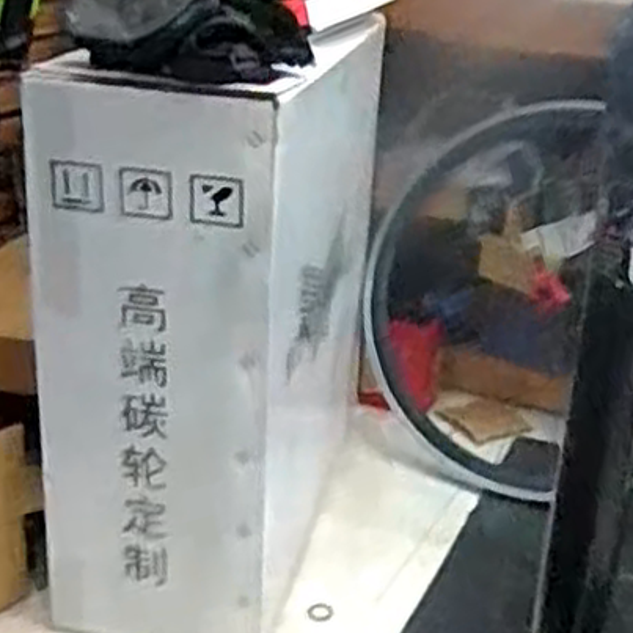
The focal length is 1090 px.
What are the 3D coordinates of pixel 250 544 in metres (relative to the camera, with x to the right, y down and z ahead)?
(-0.076, 0.265, 1.283)

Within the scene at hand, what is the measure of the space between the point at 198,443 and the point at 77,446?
5.55 inches

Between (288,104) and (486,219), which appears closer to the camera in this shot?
(288,104)

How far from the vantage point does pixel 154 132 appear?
3.630ft

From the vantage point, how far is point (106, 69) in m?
1.114

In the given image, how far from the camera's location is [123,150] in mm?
1124

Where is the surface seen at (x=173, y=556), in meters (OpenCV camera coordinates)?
(-0.166, 0.281, 1.295)

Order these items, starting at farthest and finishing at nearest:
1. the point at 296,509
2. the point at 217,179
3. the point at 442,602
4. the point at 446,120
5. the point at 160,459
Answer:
the point at 446,120
the point at 296,509
the point at 442,602
the point at 160,459
the point at 217,179

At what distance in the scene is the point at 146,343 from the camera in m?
1.202

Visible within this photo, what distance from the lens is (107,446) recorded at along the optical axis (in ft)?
4.129

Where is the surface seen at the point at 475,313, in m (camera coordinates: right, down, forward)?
(0.284, -0.006, 1.934)

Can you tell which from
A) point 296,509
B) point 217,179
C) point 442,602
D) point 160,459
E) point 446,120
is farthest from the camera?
point 446,120

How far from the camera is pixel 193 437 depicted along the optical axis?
1239 mm

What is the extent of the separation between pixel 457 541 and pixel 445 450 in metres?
0.292

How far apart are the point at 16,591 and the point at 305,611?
14.40 inches

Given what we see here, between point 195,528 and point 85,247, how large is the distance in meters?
0.350

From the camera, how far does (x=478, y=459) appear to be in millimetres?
1840

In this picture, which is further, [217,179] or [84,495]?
[84,495]

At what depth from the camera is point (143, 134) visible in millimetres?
1110

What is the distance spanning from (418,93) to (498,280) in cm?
35.6

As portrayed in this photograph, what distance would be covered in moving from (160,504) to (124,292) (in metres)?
0.261

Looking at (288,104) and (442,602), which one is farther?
(442,602)

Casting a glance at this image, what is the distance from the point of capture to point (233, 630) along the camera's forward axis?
1.320 metres
